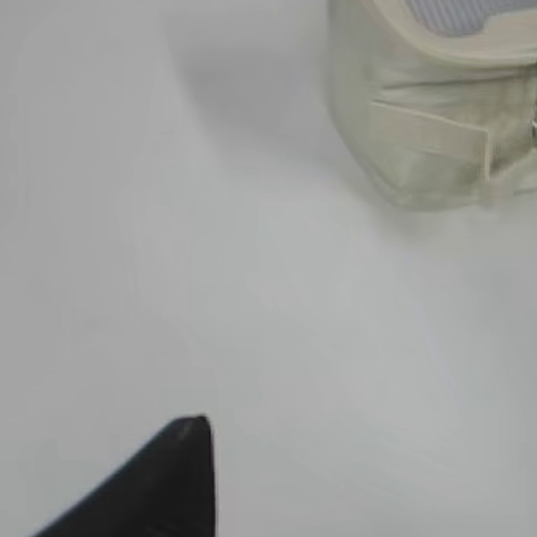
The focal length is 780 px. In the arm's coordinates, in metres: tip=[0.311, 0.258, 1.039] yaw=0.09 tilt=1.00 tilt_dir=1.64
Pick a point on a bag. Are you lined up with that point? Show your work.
Bag: pixel (482, 19)
Where the gripper would land, going straight down: below the picture
Offset right in the picture ≈ 0.071 m
Offset up in the picture ≈ 0.332 m
Picture right, in the arm's axes = (cos(yaw), sin(yaw)) = (cos(0.09), sin(0.09)) = (0.996, 0.090)
Picture up, in the arm's axes = (-sin(yaw), cos(yaw)) = (-0.090, 0.996)
Move = offset right × picture right + offset up × picture up = 0.071 × (0.996, 0.090) + 0.332 × (-0.090, 0.996) = (0.041, 0.337) m
Target = tip + move = (0.311, 0.258) + (0.041, 0.337) = (0.352, 0.595) m
Distance to move = √(0.041² + 0.337²) = 0.339 m
Lined up (within 0.02 m)? 0.339 ≥ 0.02, so no
